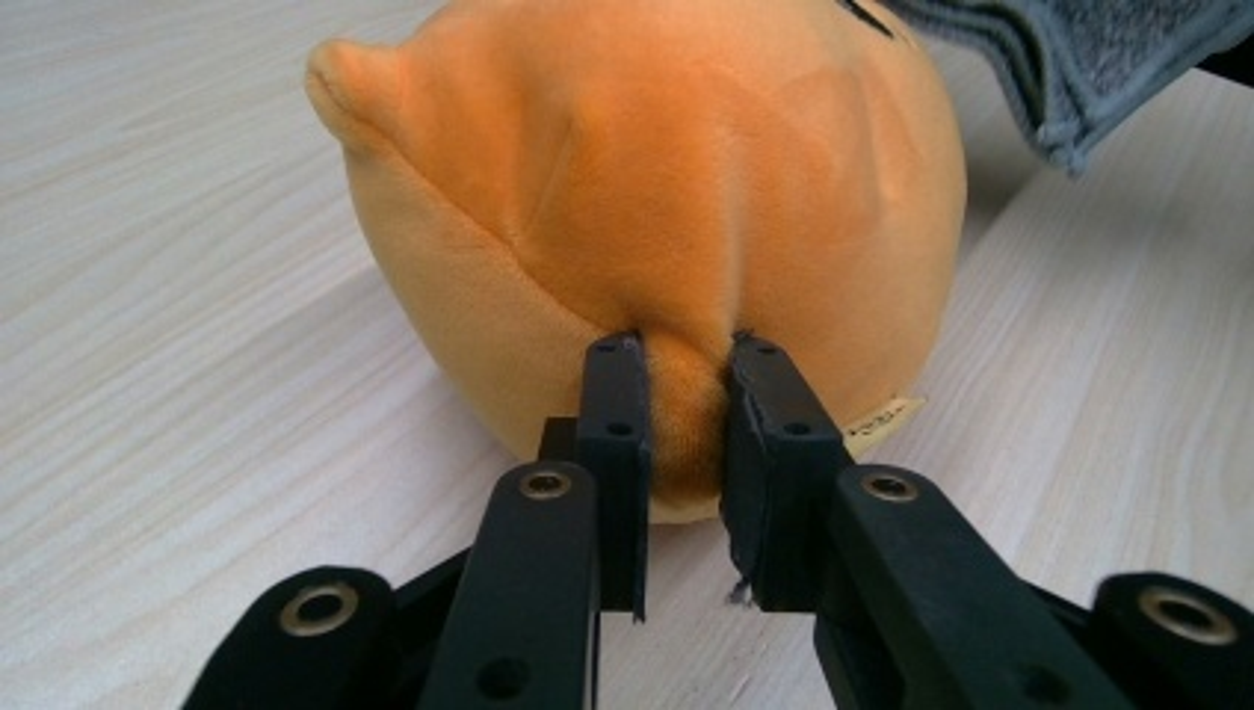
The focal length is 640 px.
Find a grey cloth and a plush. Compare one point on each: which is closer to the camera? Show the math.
Grey cloth: pixel (1086, 54), depth: about 19.1 cm
Plush: pixel (663, 170), depth: about 9.0 cm
Compare the depths: 9.0 < 19.1
Closer to the camera: plush
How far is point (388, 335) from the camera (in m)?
0.191
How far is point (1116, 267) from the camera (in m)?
0.240
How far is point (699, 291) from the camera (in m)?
0.095
